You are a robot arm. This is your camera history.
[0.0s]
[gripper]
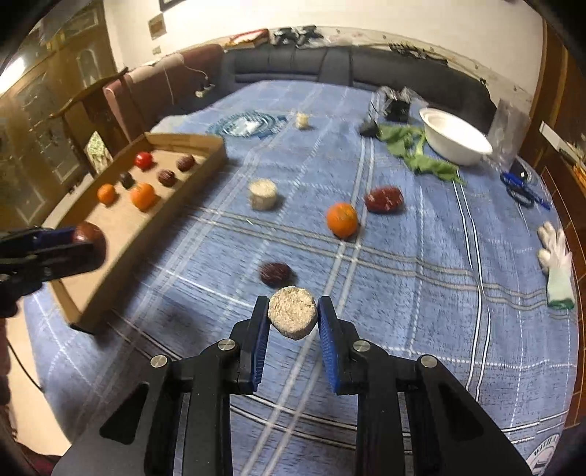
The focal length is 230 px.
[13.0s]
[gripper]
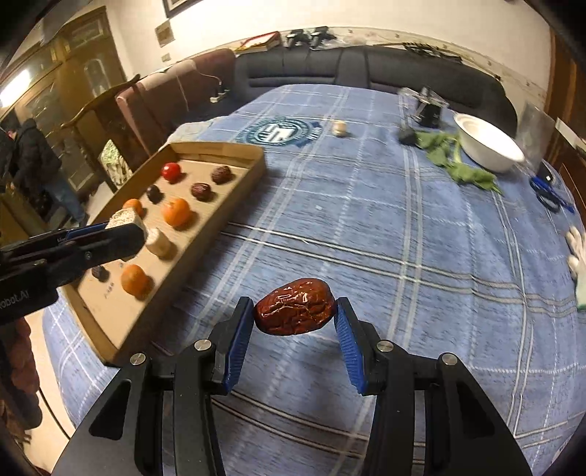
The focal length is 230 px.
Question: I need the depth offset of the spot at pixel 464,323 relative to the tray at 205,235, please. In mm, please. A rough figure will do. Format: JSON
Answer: {"estimate_mm": -67}

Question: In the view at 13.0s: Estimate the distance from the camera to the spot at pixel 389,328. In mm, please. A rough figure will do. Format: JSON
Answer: {"estimate_mm": 158}

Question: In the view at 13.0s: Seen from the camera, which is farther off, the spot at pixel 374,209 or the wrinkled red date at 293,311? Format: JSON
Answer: {"estimate": "spot at pixel 374,209"}

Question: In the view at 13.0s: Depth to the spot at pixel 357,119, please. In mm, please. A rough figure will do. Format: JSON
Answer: {"estimate_mm": 373}

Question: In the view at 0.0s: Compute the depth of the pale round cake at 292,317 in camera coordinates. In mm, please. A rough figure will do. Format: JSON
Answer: {"estimate_mm": 105}

